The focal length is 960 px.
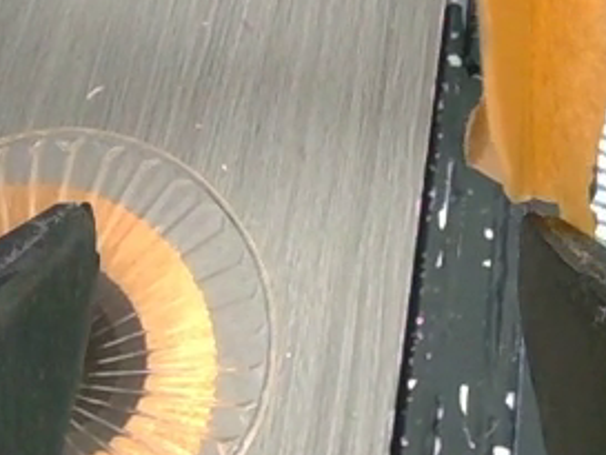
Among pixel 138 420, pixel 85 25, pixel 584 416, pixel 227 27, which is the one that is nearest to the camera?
pixel 584 416

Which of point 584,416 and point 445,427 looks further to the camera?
point 445,427

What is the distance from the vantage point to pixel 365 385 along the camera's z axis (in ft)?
1.522

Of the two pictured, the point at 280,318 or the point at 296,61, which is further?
the point at 296,61

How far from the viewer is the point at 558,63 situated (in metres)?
0.119

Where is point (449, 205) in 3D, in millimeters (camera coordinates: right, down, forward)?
(78, -13, 512)

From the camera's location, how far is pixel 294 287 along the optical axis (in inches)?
18.21

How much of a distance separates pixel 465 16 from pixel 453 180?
0.106 metres

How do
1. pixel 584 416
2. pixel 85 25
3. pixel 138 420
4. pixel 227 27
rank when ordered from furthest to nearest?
pixel 227 27, pixel 85 25, pixel 138 420, pixel 584 416

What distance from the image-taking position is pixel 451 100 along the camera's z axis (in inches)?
20.99

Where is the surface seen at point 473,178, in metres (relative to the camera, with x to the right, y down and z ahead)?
(0.094, -0.027, 0.524)

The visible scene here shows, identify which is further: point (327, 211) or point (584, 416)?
point (327, 211)

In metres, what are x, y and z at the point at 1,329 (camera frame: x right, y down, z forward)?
(-0.033, 0.011, 0.108)

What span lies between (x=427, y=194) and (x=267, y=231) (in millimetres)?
98

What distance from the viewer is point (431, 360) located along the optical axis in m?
0.482

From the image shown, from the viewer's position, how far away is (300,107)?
1.612 ft

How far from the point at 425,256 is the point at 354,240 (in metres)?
0.040

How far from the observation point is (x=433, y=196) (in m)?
0.510

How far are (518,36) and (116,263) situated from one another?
0.183 meters

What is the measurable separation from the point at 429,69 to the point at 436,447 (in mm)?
202

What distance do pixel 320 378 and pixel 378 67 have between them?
0.564ft

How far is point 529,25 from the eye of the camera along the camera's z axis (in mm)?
122

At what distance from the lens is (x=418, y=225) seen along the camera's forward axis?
503 millimetres
